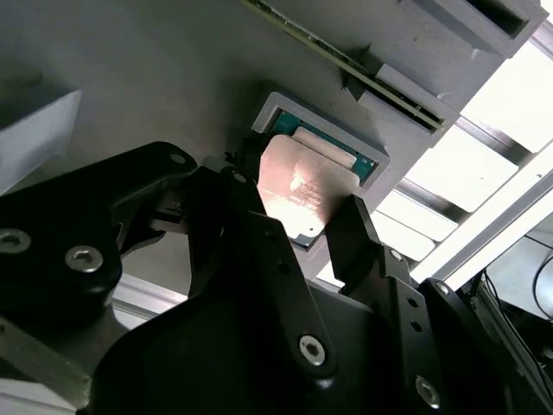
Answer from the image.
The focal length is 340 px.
Operator: Looking at this photo, what's the depth of point (178,196)? No need to be exact.
Robot: Point (178,196) sits about 11 cm away.
Operator: Give me the range from the camera to point (235,192). No need to be exact.
Robot: About 11 cm.
Operator: Guess how far point (123,127) is from the lens. No need to be exact.
Robot: Maybe 15 cm.
Operator: Do you think point (500,215) or point (361,146) is closer to the camera?
Robot: Looks like point (361,146).
Operator: Depth comparison between point (415,233) and point (455,130): which is farther?
Robot: Point (415,233) is the farther one.
Operator: Point (415,233) is how far from point (361,146)? No need to be exact.
Robot: Around 8 cm, point to point.
